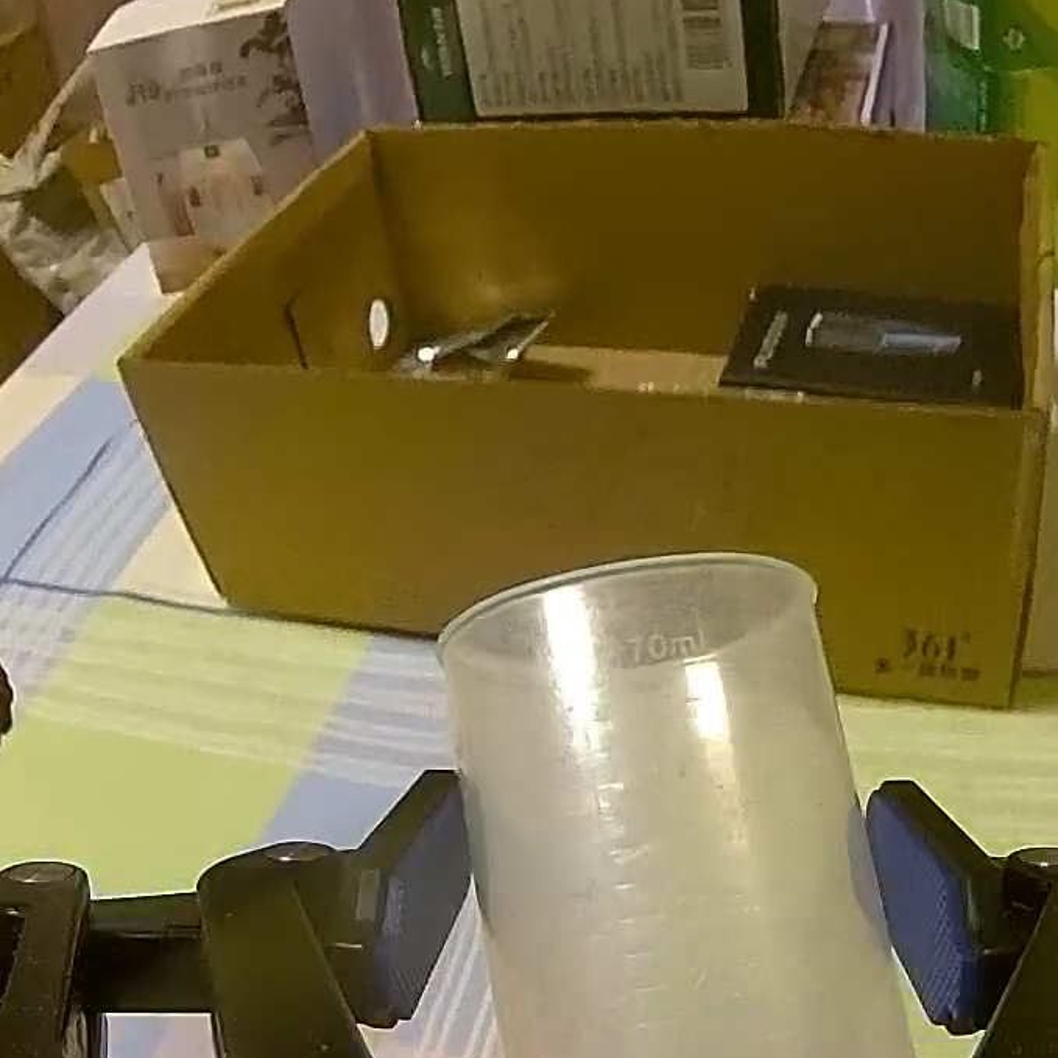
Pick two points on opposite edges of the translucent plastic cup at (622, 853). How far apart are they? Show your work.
Real span ~ 4.5 cm
Opposite edges: (475, 883), (857, 806)
Apparent span = sqrt((857 - 475)**2 + (883 - 806)**2) = 390 px
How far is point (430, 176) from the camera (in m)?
0.563
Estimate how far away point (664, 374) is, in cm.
58.6
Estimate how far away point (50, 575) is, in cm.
51.9
